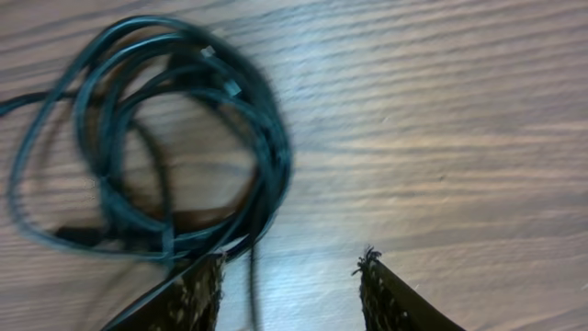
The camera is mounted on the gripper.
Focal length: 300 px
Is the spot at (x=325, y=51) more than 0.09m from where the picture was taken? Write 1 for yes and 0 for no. 1
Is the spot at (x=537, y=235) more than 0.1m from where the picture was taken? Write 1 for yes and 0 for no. 1
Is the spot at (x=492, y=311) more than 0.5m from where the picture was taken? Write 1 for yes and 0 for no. 0
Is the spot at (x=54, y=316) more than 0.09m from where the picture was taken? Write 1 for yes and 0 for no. 1
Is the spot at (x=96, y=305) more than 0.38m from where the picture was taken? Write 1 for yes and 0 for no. 0
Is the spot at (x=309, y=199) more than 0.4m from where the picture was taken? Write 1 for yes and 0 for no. 0
